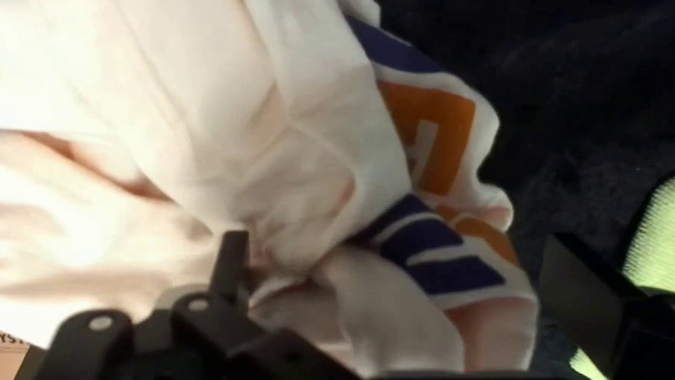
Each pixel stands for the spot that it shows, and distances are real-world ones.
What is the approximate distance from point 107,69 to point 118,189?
4.8cm

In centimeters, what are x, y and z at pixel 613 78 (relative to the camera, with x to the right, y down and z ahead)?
(9.4, -3.8, 19.4)

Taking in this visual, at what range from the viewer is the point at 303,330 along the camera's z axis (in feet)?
0.442

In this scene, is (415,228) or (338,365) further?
(415,228)

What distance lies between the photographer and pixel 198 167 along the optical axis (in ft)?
0.487

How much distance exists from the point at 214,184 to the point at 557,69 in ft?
0.402

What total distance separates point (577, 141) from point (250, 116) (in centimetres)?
12.8

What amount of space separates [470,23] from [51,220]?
0.153 m

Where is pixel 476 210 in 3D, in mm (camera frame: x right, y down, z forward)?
(40, 6, 164)

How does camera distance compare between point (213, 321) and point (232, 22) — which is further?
point (232, 22)

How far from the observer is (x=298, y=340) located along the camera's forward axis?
0.096 meters

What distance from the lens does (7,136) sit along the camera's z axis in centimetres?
17.1

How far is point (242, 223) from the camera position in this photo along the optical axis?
0.499 ft

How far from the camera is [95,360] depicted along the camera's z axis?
93 millimetres

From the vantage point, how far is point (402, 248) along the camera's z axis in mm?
139

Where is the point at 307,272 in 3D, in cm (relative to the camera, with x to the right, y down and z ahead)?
(-0.8, 2.1, 14.3)

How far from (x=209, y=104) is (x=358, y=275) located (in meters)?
0.059

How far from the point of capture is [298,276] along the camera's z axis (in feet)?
0.471

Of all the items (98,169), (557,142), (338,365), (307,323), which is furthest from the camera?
(557,142)

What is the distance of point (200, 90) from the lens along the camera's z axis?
5.57 inches

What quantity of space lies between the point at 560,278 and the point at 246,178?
0.295 ft

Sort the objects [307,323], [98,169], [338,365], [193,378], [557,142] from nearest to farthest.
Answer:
[338,365] < [193,378] < [307,323] < [98,169] < [557,142]

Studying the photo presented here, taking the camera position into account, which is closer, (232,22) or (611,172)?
(232,22)
